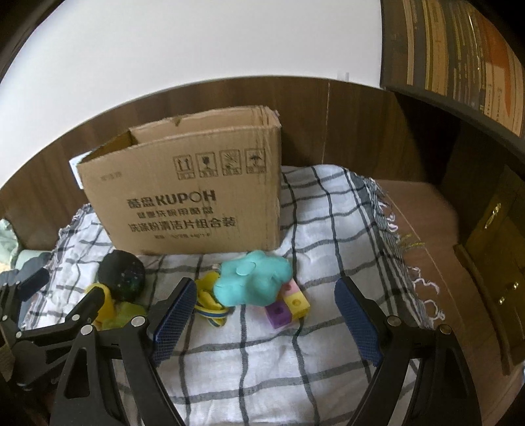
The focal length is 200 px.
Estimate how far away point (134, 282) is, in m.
0.18
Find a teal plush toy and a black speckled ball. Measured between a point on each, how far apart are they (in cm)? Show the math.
Teal plush toy: at (254, 278), depth ≈ 17.2 cm
Black speckled ball: at (121, 271), depth ≈ 17.1 cm
Gap in the image plane ≈ 14.3 cm
Depth gap = 17.2 − 17.1 = 0.1 cm
Straight-line distance = √(gap in the image plane² + depth gap²) = √(14.3² + 0.1²) = 14.3 cm
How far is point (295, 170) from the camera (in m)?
0.38
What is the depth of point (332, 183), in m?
0.34
